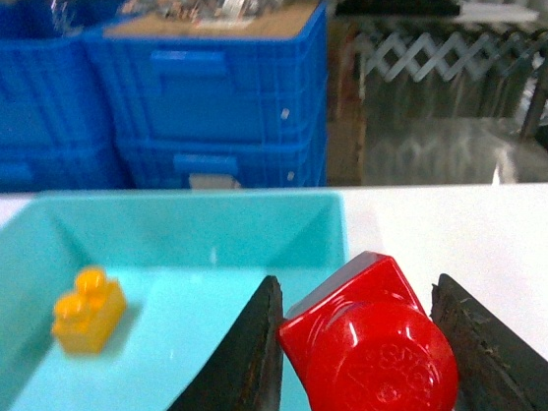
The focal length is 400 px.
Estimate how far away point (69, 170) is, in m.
0.62
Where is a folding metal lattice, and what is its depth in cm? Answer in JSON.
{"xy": [433, 58], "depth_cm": 141.9}
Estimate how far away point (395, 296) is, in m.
0.09
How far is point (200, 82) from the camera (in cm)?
56.8
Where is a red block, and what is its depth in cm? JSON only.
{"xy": [368, 342], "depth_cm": 6.9}
